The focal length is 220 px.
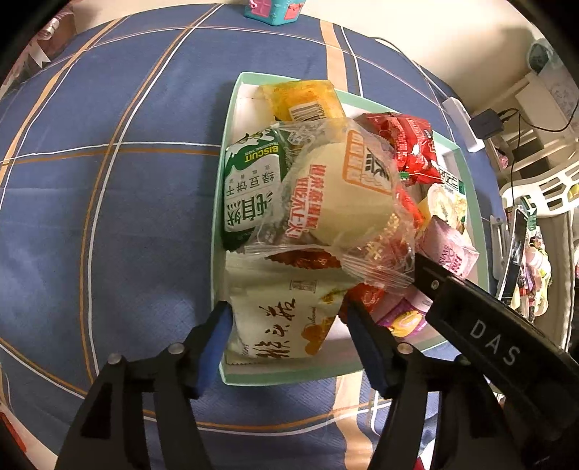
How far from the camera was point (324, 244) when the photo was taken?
88 millimetres

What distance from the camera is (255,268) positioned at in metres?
0.094

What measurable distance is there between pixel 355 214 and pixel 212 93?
180mm

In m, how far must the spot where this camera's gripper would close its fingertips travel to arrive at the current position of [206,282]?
0.055

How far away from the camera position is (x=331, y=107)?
0.131 meters

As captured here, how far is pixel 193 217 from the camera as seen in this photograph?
0.141m

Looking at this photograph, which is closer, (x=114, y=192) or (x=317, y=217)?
(x=317, y=217)

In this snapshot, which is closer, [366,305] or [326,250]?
[326,250]

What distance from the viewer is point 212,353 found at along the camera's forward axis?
0.268ft

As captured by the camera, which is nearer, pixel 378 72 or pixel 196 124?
pixel 196 124

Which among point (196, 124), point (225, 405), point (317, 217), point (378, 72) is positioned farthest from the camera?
point (378, 72)

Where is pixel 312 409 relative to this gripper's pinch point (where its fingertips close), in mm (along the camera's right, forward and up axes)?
(18, 7, -89)

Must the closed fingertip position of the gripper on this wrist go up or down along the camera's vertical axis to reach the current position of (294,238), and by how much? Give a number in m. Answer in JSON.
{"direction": "up", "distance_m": 0.039}

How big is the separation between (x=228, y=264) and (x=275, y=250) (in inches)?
0.90

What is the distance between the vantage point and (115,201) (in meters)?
0.126

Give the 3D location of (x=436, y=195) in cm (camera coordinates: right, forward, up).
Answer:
(12.9, 15.9, 4.6)

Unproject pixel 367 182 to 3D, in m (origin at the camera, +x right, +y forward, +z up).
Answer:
(0.032, 0.084, 0.027)

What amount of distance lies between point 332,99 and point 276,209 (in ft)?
0.361

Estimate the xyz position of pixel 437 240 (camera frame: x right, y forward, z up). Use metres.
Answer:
(0.091, 0.113, 0.005)

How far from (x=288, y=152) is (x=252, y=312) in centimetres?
8.7

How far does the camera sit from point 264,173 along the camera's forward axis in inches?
4.54

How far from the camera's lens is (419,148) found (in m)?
0.159

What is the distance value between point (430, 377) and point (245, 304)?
0.088 metres

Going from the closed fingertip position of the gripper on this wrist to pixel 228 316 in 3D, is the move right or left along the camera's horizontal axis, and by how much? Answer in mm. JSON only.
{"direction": "left", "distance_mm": 30}

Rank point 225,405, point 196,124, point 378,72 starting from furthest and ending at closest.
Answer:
point 378,72
point 196,124
point 225,405

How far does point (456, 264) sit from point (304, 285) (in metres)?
0.103

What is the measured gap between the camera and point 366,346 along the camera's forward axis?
84 millimetres
